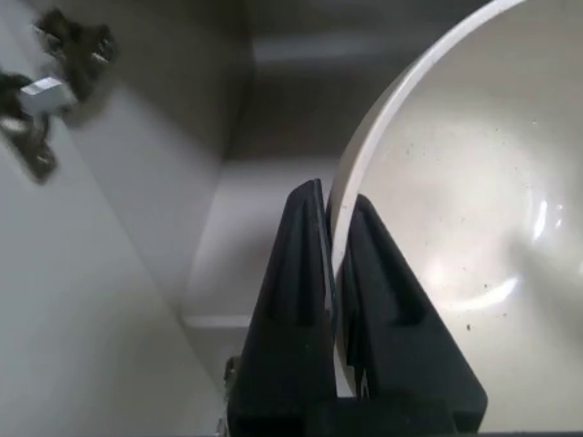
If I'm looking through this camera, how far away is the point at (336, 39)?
65.7 cm
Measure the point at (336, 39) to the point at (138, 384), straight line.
56.0 cm
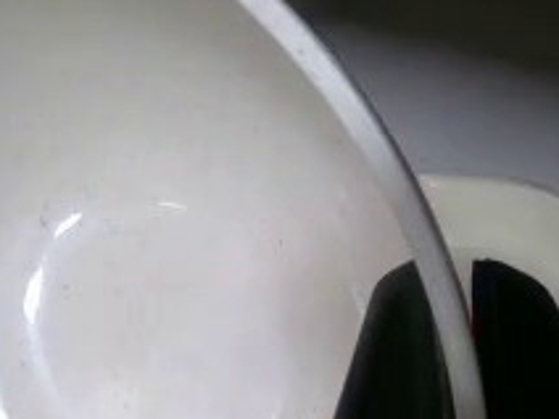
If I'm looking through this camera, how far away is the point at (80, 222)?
17.5 cm
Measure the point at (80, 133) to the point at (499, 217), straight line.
21.7 cm
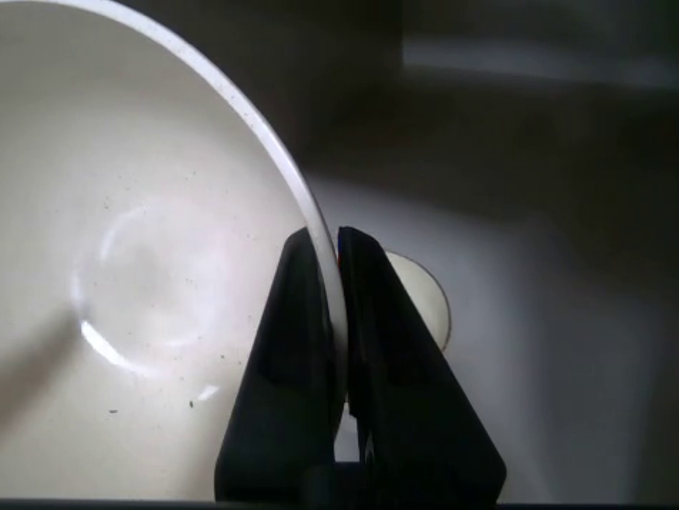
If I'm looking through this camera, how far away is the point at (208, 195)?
14.8 cm
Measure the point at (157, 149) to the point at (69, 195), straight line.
3.9 cm
